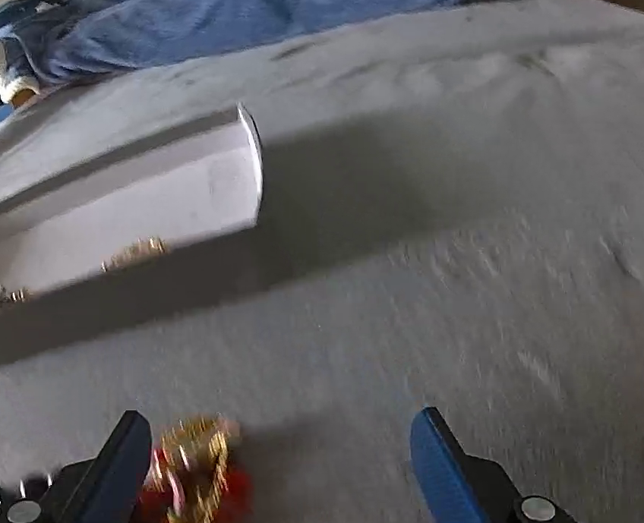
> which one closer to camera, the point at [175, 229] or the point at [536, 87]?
The nearer one is the point at [175, 229].
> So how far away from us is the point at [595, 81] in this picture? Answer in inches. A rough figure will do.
About 14 in from the camera.
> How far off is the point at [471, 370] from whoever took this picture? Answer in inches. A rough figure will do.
The depth is 6 in.
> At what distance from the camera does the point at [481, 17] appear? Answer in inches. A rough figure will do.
26 in, roughly.
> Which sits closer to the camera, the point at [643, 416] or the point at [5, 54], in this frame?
That would be the point at [643, 416].
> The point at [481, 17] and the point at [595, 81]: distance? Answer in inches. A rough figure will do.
Close to 15 in.
